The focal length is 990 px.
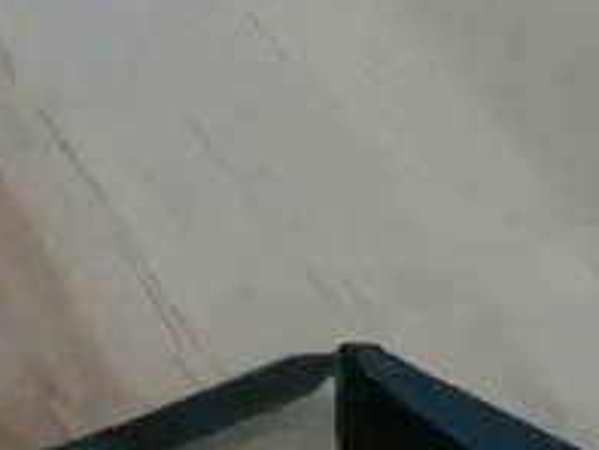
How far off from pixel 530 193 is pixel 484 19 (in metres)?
0.03

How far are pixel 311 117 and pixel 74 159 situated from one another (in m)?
0.03

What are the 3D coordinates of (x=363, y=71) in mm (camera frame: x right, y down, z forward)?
(8, -20, 135)

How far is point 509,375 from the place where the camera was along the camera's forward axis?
121mm

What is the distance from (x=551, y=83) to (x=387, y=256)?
0.03 m

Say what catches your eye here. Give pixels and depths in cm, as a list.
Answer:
- thin dark strip (141, 433): 11.6 cm

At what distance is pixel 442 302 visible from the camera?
124mm

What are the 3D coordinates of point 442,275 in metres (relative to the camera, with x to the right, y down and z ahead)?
(0.016, 0.006, 0.125)

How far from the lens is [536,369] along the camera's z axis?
0.12 m

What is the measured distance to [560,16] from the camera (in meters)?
0.14

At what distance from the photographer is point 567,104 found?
0.13 metres

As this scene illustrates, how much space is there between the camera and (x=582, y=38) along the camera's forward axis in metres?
0.14

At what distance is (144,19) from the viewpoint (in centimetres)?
13.7

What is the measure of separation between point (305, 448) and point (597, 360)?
34mm

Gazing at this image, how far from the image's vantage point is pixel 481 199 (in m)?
0.13
